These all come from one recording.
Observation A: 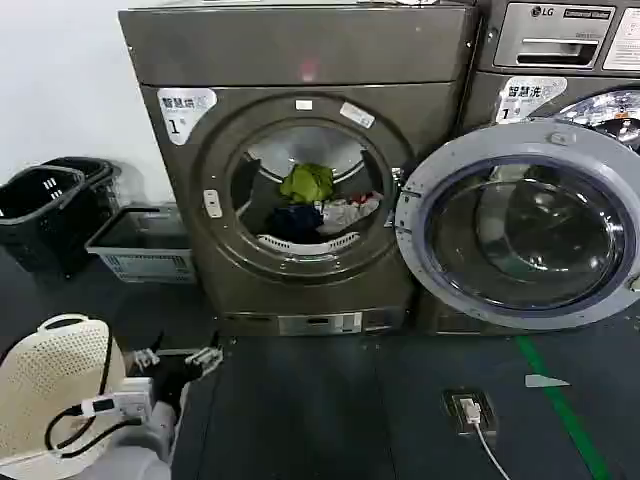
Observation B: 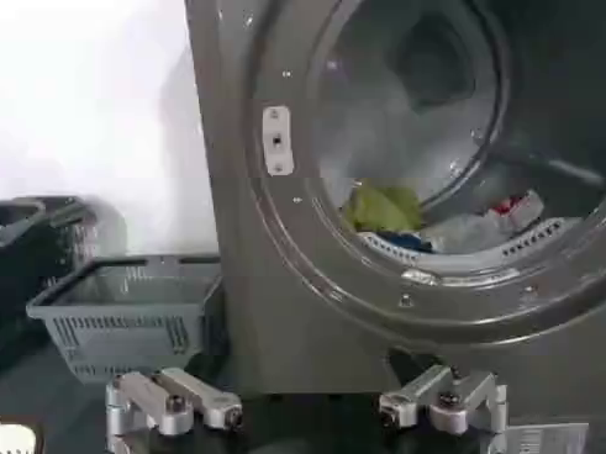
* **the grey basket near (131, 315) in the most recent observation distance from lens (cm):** 9
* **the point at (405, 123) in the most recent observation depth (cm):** 12
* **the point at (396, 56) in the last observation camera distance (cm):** 11
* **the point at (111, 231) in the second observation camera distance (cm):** 13
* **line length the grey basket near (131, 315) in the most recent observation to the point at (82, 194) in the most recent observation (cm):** 6
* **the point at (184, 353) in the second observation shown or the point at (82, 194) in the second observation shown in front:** point at (184, 353) in the second observation shown
